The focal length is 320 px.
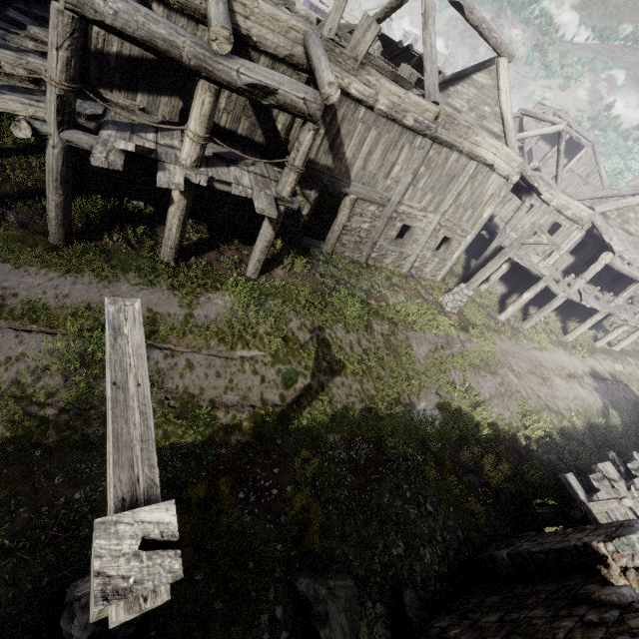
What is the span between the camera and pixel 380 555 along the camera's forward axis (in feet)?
20.9

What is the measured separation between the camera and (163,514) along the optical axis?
1.33 metres

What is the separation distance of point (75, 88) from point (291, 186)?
4.40 metres

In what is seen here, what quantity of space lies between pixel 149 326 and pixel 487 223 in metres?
18.8

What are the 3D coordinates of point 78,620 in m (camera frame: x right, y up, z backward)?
(-2.53, -3.16, -3.35)

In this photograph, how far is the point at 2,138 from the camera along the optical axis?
29.0ft

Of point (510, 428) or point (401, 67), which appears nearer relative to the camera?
point (401, 67)

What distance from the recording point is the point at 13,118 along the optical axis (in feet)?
28.9

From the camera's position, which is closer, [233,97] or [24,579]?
[24,579]

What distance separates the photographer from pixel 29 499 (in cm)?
463

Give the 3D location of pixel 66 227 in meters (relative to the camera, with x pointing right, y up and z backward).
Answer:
(-5.71, 2.08, -7.21)

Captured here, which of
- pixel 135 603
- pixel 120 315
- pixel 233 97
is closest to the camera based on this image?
pixel 135 603

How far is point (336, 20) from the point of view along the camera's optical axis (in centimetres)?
891

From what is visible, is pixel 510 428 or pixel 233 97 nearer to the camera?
pixel 233 97

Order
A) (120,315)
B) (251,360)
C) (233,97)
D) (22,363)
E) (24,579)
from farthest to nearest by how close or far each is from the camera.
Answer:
(233,97), (251,360), (22,363), (24,579), (120,315)

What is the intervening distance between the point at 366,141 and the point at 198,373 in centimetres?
861

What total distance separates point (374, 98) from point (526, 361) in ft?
42.2

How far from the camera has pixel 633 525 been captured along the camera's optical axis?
17.1ft

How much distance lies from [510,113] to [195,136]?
1288cm

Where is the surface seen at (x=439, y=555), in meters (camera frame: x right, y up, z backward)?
(2.62, -5.14, -6.95)

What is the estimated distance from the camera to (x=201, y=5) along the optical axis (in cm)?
688

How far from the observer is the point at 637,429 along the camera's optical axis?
16422mm

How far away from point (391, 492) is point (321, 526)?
200 centimetres
